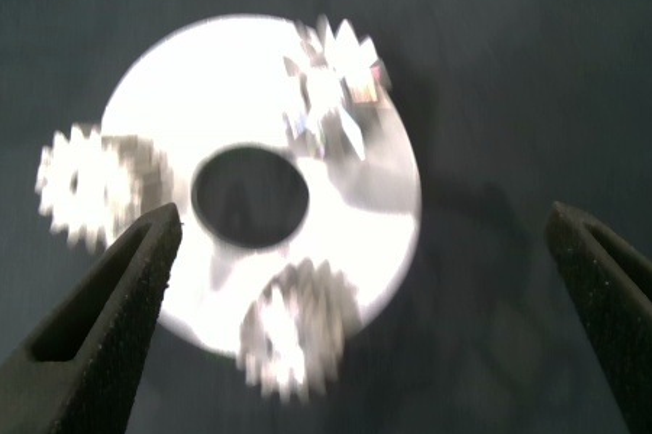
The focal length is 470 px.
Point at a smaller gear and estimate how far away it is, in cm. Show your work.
Pixel: (302, 317)
Edge pixels: (250, 308), (343, 350)
Apparent size = √((343 - 250)² + (350 - 308)²) = 102 px
Actual size ≈ 4.1 cm
Depth = focal length × actual size / apparent size = 470 × 4.1 / 102 = 18.9 cm
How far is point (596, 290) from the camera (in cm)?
10.0
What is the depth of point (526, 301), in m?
0.196
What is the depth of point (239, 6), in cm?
17.8
